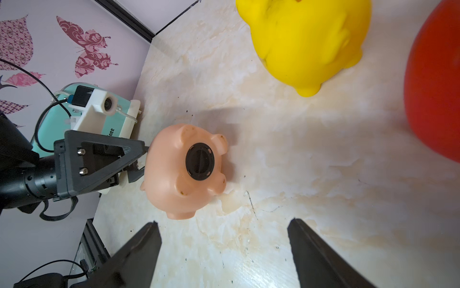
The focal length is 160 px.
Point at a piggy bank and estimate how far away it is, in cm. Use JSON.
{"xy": [184, 178], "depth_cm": 17.3}
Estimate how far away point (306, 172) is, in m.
0.182
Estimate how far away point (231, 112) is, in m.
0.279
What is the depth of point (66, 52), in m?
0.533
